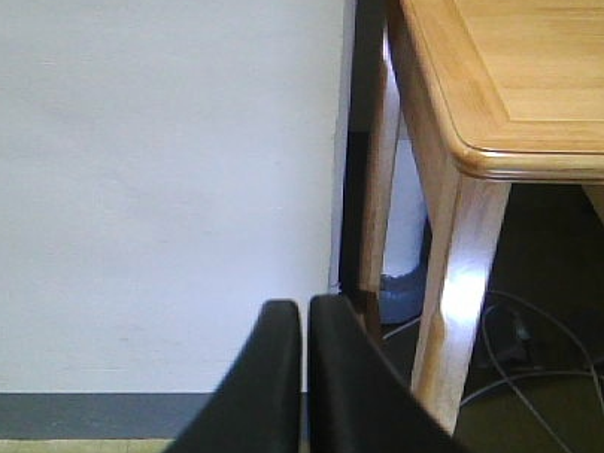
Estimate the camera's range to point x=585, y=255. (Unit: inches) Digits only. 61.4
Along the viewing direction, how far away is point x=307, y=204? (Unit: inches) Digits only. 35.1
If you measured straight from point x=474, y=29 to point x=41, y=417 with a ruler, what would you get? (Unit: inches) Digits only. 33.9
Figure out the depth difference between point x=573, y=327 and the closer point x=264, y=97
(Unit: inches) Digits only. 24.1
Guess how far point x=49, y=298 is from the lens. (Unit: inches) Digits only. 38.8
